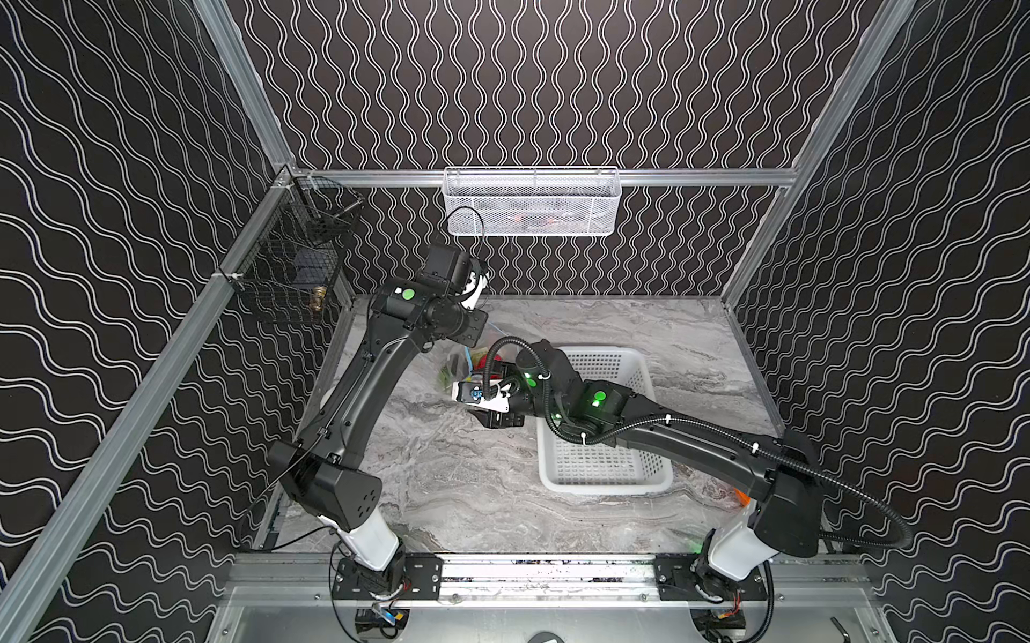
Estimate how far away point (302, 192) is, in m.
0.952
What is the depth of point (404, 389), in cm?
102.9
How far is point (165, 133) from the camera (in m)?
0.616
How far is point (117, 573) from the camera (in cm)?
54.6
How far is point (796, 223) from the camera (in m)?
0.980
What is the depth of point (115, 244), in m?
0.540
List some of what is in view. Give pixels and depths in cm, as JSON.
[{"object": "aluminium base rail", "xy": [468, 582], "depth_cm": 76.2}]
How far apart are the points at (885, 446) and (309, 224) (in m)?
1.266
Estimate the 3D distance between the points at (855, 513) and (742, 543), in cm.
42.7
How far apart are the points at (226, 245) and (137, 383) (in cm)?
30.2
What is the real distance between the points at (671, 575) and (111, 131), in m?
1.130
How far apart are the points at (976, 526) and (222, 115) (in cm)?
139.7
